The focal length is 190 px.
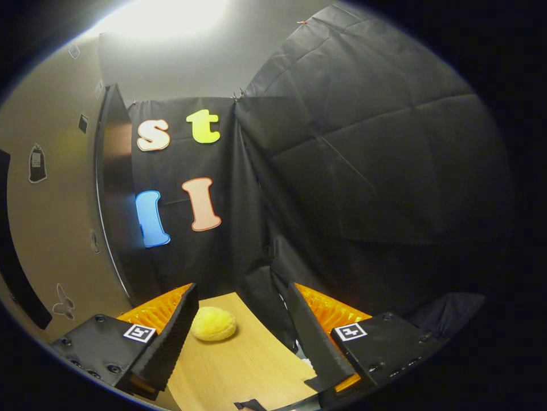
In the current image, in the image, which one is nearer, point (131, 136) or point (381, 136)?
point (381, 136)

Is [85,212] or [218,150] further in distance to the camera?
[218,150]

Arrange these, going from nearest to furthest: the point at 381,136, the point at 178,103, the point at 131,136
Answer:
the point at 381,136
the point at 131,136
the point at 178,103

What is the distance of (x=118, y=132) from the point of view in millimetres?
335

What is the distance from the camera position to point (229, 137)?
39.11 inches

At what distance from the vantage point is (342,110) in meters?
0.44

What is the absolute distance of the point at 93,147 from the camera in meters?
0.22

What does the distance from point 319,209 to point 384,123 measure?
1.286ft

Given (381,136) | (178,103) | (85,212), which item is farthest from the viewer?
(178,103)

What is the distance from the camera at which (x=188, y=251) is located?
0.80 m

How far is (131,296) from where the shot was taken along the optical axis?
0.849 feet

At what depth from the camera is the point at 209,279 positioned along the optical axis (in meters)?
0.85

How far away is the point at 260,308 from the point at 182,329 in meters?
0.96

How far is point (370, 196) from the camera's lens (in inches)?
17.73

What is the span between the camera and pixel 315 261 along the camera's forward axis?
2.400 ft

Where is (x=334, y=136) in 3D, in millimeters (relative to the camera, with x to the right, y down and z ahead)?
(190, -234, 495)

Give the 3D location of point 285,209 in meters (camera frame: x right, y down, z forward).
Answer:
(0.054, 0.019, 0.823)

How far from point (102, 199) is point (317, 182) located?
2.005ft

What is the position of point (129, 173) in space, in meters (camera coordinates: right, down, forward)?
(-0.475, -0.127, 0.460)

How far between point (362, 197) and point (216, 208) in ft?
2.30

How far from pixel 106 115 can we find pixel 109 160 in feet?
0.44

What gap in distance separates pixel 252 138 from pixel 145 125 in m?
0.61

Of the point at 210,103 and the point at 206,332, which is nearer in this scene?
the point at 206,332
